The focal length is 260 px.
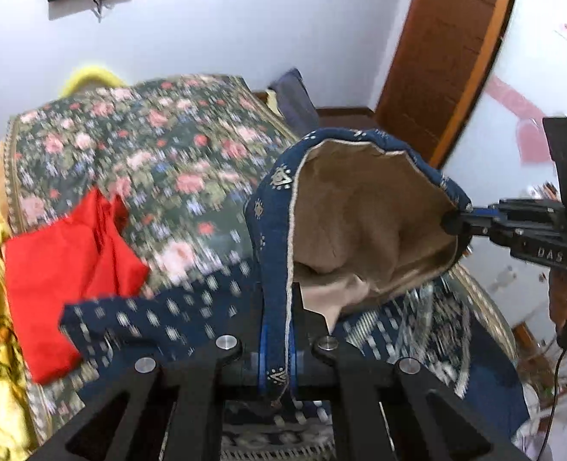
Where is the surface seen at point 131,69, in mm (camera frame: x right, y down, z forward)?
(-756, -797, 969)

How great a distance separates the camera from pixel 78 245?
0.268m

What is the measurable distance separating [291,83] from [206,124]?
110.2 cm

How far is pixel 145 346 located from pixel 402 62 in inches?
89.56

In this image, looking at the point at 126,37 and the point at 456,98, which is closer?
the point at 126,37

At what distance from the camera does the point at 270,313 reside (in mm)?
84

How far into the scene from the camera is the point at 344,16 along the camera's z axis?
1286mm

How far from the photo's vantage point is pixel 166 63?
1.052 meters

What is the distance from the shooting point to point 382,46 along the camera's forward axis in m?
1.630

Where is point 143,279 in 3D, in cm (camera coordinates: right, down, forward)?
(-17.6, 6.3, 29.5)

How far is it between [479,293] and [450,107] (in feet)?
5.400

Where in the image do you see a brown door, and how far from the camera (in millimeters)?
(444, 47), 1244 millimeters

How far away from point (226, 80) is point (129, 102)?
0.985ft

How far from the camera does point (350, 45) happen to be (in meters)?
1.510

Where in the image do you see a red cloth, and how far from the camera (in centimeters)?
[62, 266], 28.1 centimeters

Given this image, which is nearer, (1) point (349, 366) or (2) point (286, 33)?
(1) point (349, 366)

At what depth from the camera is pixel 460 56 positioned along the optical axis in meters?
1.173

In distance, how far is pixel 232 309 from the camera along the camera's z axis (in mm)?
272

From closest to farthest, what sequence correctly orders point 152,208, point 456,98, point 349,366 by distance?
point 349,366 < point 152,208 < point 456,98
